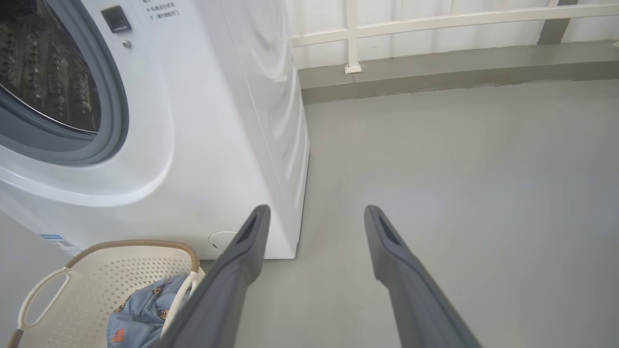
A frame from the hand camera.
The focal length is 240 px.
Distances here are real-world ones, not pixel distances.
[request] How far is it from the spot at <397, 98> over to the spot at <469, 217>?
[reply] I get 57 cm.
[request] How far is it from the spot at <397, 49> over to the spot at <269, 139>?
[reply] I get 99 cm.
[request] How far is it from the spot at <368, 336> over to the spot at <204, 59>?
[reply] I get 44 cm.
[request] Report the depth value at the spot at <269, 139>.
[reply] I'd estimate 35 cm.
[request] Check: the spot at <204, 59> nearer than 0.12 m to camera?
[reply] no
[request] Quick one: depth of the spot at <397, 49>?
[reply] 107 cm from the camera.
